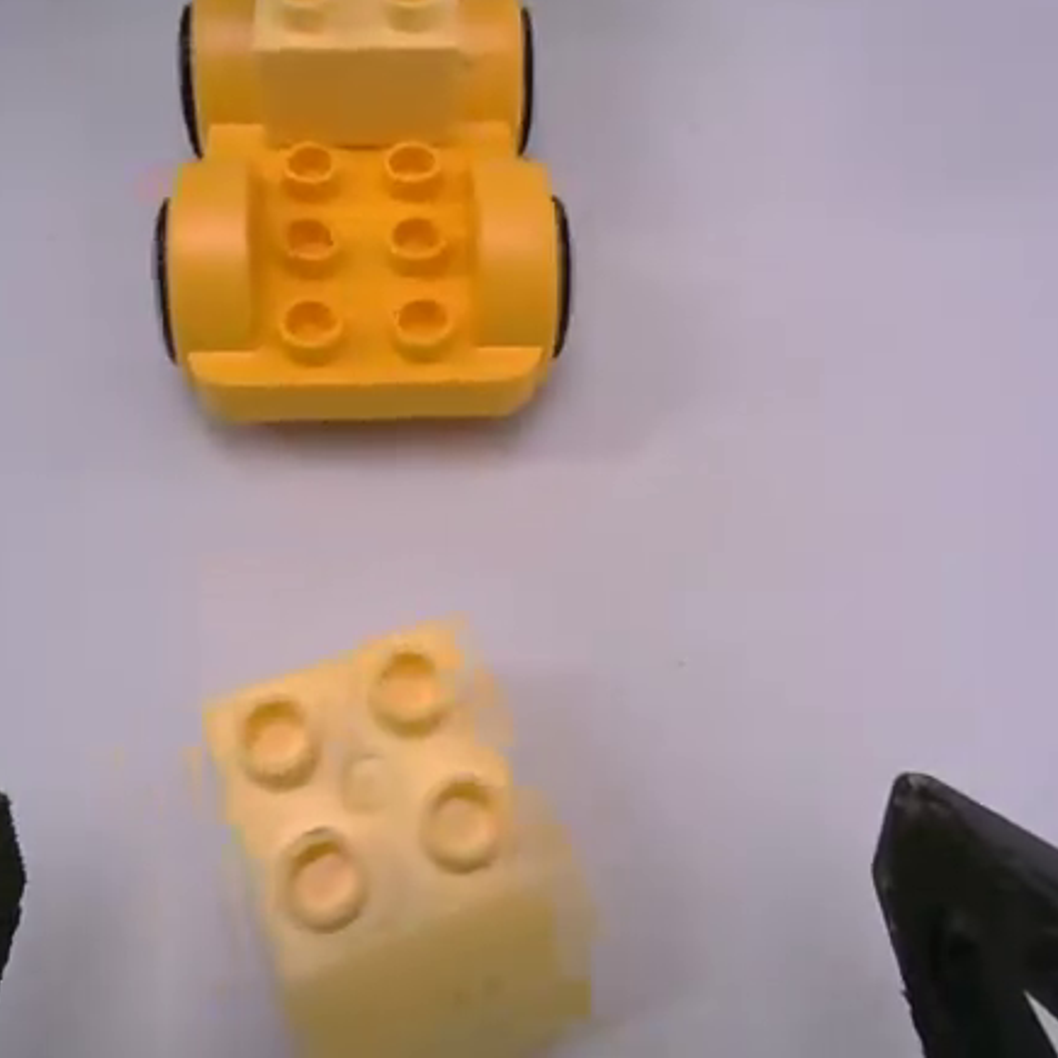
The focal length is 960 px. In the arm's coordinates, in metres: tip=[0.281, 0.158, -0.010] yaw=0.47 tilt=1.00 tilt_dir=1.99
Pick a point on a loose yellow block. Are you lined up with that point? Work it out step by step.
Loose yellow block: at (412, 879)
Spot straight below the gripper: (442, 844)
Gap right in the image ≈ -0.003 m
Gap up in the image ≈ -0.004 m
Image right, in the arm's axes = (cos(yaw), sin(yaw)) = (cos(0.47), sin(0.47)) = (0.892, 0.453)
Image up, in the arm's axes = (-sin(yaw), cos(yaw)) = (-0.453, 0.892)
Move = gap right * image right + gap up * image up = -0.003 * (0.892, 0.453) + (-0.004) * (-0.453, 0.892) = (-0.001, -0.005) m
New position = tip + move = (0.281, 0.158) + (-0.001, -0.005) = (0.280, 0.153) m
Distance to move = sqrt((-0.001)^2 + (-0.005)^2) = 0.005 m
Lined up (within 0.02 m)? 0.005 < 0.02, so yes
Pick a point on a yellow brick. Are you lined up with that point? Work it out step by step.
Yellow brick: at (358, 59)
Spot straight below the gripper: (442, 844)
Gap right in the image ≈ -0.014 m
Gap up in the image ≈ 0.110 m
Image right, in the arm's axes = (cos(yaw), sin(yaw)) = (cos(0.47), sin(0.47)) = (0.892, 0.453)
Image up, in the arm's axes = (-sin(yaw), cos(yaw)) = (-0.453, 0.892)
Move = gap right * image right + gap up * image up = -0.014 * (0.892, 0.453) + 0.110 * (-0.453, 0.892) = (-0.062, 0.092) m
New position = tip + move = (0.281, 0.158) + (-0.062, 0.092) = (0.219, 0.250) m
Distance to move = sqrt((-0.062)^2 + 0.092^2) = 0.111 m
Lined up (within 0.02 m)? 0.111 >= 0.02, so no
